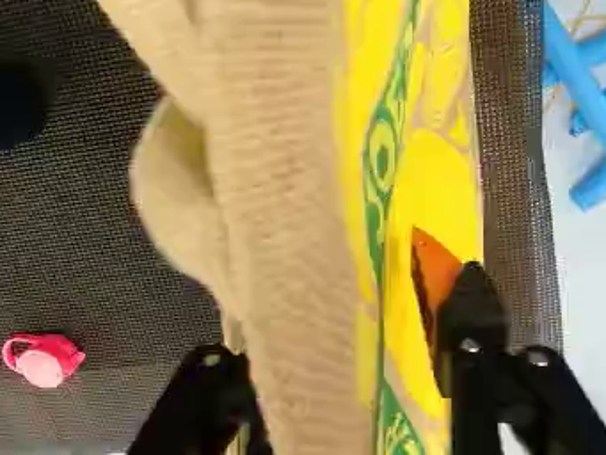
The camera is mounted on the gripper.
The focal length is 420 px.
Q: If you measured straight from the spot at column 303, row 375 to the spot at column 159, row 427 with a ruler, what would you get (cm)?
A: Looks like 4.8 cm.
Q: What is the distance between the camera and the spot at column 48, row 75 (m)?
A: I'd estimate 0.384 m.
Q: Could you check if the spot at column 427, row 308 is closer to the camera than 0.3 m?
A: yes
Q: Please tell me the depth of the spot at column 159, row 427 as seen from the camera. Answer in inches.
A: 4.6 in.
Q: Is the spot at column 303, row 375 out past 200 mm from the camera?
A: no
